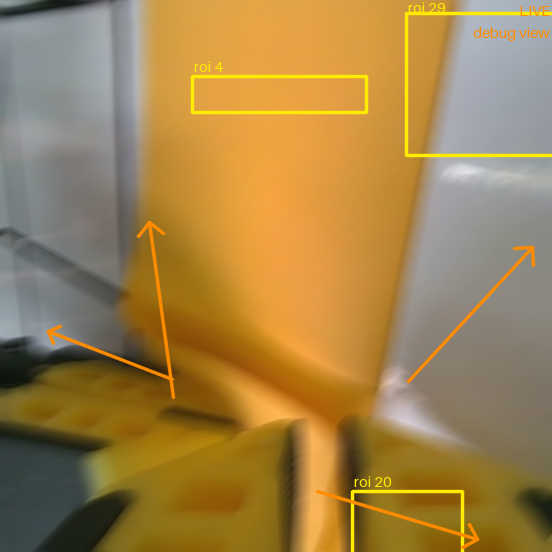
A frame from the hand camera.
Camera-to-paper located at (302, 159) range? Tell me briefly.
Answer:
Roughly 107 millimeters from the viewpoint.
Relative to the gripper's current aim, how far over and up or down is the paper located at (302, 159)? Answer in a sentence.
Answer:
You'd go 4 millimeters left and 47 millimeters up.
